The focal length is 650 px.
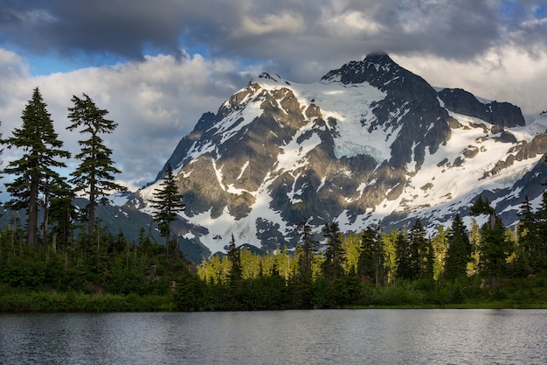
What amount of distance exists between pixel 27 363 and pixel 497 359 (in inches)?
1373

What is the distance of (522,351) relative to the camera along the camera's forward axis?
52.4m

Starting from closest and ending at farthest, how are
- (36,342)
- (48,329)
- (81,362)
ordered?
1. (81,362)
2. (36,342)
3. (48,329)

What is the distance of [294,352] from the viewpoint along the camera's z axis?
2169 inches

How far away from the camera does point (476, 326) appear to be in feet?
249

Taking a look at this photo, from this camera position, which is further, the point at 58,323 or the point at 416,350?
the point at 58,323

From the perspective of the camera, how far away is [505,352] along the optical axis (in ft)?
172

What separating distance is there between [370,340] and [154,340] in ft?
69.6

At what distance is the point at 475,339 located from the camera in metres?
61.8

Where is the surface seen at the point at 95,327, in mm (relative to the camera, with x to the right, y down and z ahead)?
(-20084, 16383, 72875)

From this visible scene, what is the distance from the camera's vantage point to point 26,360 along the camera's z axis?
48.4 metres

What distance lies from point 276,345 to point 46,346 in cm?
2032

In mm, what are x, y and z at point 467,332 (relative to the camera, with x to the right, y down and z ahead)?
(20773, 15965, 68938)

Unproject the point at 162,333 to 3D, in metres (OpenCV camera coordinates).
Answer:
(-12.16, 16.41, 70.44)

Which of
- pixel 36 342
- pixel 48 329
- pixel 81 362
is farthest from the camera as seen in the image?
pixel 48 329

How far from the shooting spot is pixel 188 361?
49969 millimetres

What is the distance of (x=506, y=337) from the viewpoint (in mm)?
62344

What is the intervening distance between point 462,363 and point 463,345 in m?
11.0

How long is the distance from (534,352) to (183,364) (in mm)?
27886

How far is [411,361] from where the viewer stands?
48594mm

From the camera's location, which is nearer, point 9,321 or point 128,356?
point 128,356

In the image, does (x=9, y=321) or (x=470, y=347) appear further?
(x=9, y=321)

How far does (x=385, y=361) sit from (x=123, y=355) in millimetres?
21156
